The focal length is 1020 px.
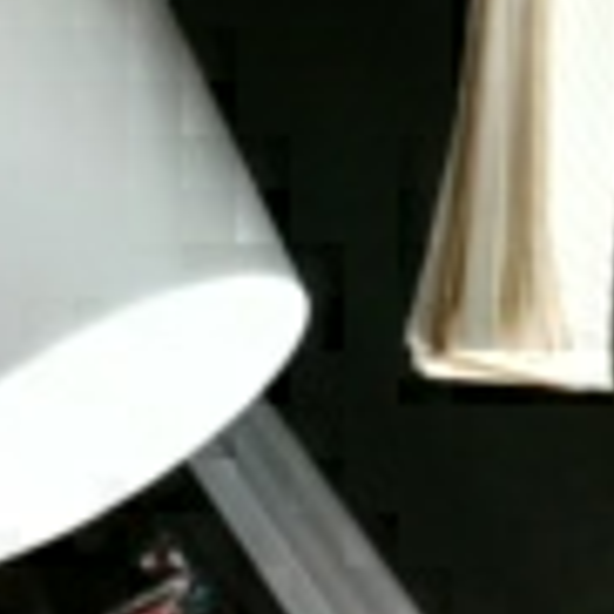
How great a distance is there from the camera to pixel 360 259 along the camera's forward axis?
67.4cm

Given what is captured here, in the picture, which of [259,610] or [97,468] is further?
[259,610]

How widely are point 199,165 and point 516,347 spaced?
12.4 centimetres

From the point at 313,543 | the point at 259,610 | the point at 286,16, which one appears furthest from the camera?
the point at 259,610

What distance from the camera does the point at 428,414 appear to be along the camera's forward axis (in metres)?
0.688

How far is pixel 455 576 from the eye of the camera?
0.702m

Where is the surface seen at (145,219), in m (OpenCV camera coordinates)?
(-0.038, -0.020, 0.240)

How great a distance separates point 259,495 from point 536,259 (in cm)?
37.8

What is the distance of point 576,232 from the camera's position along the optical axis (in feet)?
0.533

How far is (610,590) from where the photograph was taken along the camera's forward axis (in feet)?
2.053

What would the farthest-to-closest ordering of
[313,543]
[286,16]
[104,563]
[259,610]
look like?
1. [104,563]
2. [259,610]
3. [286,16]
4. [313,543]

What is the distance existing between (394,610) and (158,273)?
322 millimetres

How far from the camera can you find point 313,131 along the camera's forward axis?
0.645 m

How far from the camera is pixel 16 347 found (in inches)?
8.85

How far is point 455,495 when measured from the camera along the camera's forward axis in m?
0.689

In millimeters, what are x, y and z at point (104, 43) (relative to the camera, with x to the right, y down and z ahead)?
(-51, -67, 262)

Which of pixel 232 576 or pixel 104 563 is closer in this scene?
pixel 232 576

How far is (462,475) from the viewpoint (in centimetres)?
68.1

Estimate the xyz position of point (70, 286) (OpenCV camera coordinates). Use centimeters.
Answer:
(-5.2, -0.4, 22.8)

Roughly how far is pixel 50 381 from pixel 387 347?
1.545 feet

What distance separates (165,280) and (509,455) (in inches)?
18.15

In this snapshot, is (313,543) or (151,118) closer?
(151,118)

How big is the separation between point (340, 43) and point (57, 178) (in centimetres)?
40.9
